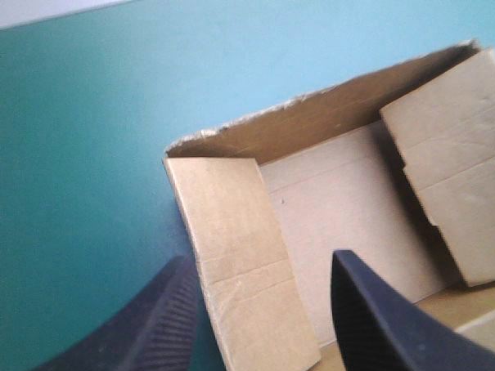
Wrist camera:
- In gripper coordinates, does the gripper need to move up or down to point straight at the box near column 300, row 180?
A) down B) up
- A) down
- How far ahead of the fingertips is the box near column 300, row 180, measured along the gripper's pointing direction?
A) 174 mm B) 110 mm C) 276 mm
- C) 276 mm
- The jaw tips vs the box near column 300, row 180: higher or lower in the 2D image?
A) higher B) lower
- B) lower
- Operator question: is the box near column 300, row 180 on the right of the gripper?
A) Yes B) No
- A) Yes
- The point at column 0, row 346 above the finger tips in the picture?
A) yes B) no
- B) no
